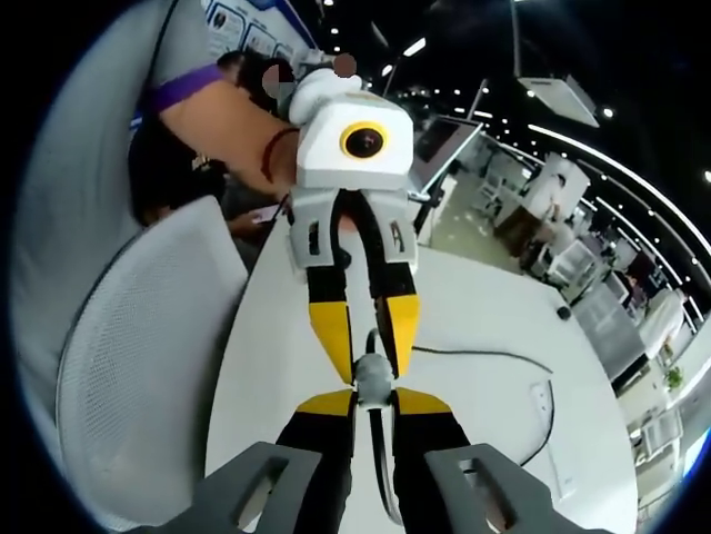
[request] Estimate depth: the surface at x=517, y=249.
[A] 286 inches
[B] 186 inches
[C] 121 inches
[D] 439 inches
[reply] C
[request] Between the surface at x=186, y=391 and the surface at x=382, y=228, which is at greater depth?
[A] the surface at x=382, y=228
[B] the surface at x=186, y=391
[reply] B
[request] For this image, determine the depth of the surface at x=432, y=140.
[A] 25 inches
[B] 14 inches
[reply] A
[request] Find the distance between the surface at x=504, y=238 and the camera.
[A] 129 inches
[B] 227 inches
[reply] A
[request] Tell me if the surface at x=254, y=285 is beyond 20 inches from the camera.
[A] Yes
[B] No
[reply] B
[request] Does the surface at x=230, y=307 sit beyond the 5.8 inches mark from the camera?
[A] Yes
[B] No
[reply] A
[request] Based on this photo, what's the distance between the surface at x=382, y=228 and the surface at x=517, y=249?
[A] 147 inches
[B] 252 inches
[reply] A
